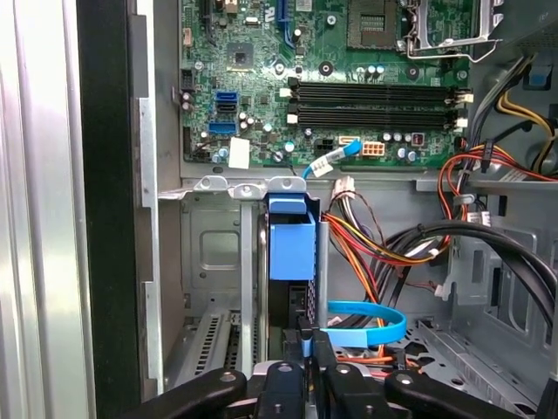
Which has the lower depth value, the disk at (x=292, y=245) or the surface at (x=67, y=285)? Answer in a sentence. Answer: Of the disk at (x=292, y=245) and the surface at (x=67, y=285), the lower depth value goes to the disk at (x=292, y=245).
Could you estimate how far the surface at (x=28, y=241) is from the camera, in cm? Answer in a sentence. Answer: From the viewpoint of this photo, the surface at (x=28, y=241) is 30.8 centimetres away.
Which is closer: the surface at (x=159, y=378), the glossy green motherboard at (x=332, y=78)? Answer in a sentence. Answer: From the camera's viewpoint, the closer of the surface at (x=159, y=378) and the glossy green motherboard at (x=332, y=78) is the surface at (x=159, y=378).
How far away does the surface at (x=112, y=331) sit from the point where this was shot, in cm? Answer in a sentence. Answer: The distance from the camera to the surface at (x=112, y=331) is 14.3 centimetres.
